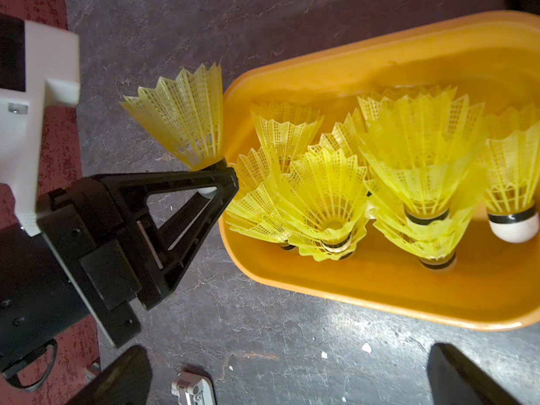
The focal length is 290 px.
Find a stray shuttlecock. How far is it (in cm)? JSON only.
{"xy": [323, 190], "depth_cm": 22.0}
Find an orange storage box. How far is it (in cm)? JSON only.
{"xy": [508, 56], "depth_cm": 16.6}
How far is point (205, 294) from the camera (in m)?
0.388
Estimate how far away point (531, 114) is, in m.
0.167
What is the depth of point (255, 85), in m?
0.240
